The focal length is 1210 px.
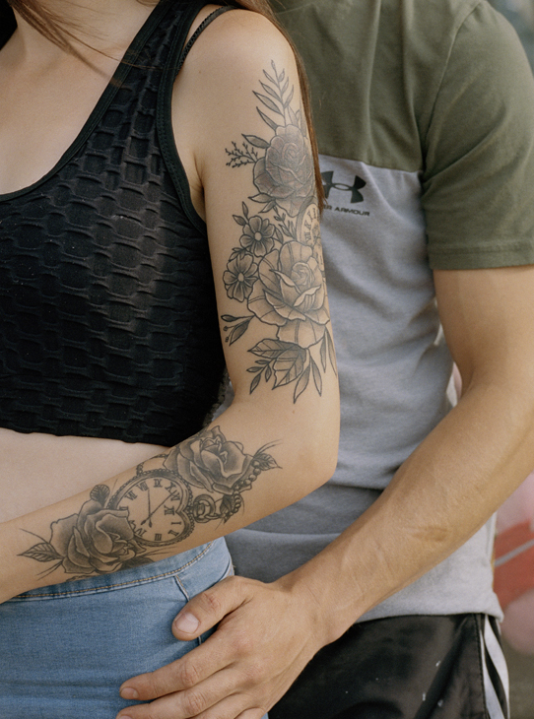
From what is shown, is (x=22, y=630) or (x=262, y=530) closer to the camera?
(x=22, y=630)

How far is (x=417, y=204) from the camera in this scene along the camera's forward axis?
1.41 meters

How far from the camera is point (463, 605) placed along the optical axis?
4.90 ft

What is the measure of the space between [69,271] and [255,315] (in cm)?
16

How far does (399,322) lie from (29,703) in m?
0.62

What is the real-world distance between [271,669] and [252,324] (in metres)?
0.35

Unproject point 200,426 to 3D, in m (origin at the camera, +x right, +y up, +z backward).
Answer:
(-0.06, -0.06, -1.14)

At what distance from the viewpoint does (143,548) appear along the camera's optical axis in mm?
1046

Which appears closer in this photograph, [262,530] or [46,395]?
[46,395]

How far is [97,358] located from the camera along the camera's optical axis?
1051 mm

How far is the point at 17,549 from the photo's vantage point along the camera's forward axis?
103cm

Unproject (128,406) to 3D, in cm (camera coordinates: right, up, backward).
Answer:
(-12, -4, -107)

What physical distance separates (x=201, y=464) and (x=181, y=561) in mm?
115

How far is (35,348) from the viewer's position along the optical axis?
3.48 ft

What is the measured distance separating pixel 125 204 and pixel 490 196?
1.65ft

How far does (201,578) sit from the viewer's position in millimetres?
1138

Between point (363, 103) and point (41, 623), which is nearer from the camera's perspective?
point (41, 623)

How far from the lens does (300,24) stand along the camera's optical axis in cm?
140

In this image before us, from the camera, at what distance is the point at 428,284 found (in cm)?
145

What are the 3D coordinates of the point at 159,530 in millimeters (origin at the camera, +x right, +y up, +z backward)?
(-92, -144, -1043)

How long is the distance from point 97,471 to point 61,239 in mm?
205
